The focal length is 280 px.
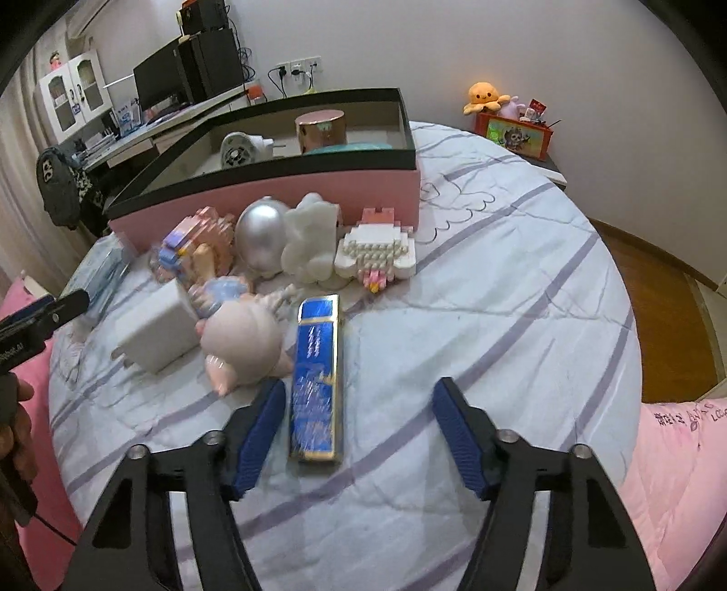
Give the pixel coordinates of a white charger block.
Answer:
[156, 333]

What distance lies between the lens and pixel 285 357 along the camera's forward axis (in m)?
0.134

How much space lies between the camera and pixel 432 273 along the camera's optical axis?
0.158 m

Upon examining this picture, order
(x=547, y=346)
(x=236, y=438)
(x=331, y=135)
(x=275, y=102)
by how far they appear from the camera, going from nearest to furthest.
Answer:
(x=236, y=438), (x=547, y=346), (x=331, y=135), (x=275, y=102)

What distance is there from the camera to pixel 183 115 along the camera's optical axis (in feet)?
2.503

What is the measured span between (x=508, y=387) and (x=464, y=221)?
0.122m

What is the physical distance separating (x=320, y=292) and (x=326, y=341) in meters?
0.043

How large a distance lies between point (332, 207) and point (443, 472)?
137mm

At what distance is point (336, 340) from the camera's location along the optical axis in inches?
4.96

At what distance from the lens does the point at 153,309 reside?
119 millimetres

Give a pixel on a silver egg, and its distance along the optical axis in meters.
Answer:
(263, 236), 0.151 meters

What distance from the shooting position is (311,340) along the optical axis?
12.6 centimetres

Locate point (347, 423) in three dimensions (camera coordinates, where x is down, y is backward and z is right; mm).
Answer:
(48, -115, -5)

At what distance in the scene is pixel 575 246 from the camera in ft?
0.531

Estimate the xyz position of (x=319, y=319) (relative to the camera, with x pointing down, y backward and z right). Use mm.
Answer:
(4, -132, -18)

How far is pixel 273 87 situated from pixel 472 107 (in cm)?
99.2

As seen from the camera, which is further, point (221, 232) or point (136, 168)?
point (136, 168)

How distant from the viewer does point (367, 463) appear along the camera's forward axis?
103 mm

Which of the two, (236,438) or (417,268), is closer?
(236,438)
